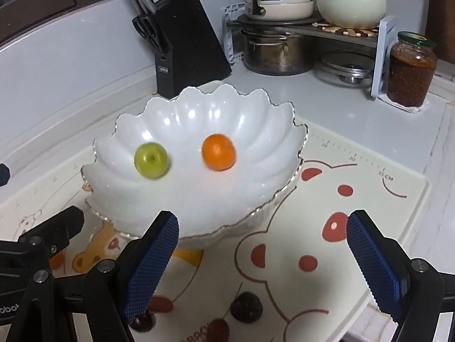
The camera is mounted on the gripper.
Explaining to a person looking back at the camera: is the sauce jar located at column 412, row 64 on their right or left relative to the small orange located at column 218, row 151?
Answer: left
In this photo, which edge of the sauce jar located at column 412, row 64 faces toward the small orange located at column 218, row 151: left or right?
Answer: left
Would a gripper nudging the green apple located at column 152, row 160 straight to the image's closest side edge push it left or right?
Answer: left
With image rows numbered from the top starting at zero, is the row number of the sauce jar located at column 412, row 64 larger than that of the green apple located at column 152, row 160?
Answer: no
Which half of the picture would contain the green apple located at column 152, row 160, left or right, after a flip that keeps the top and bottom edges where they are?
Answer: right
